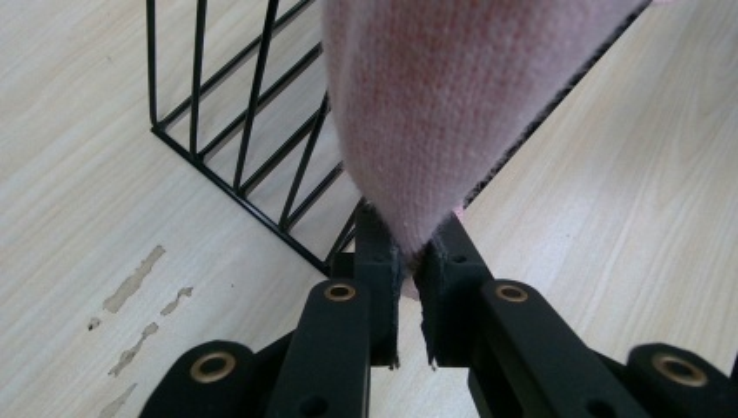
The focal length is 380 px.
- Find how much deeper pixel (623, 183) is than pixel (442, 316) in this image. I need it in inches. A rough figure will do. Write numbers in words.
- six inches
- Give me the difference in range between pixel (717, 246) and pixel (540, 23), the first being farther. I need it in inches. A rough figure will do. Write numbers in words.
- seven inches
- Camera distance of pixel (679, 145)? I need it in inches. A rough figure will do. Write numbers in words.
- ten inches
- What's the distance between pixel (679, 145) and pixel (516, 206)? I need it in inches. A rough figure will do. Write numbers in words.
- five inches
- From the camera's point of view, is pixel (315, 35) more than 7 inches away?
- yes
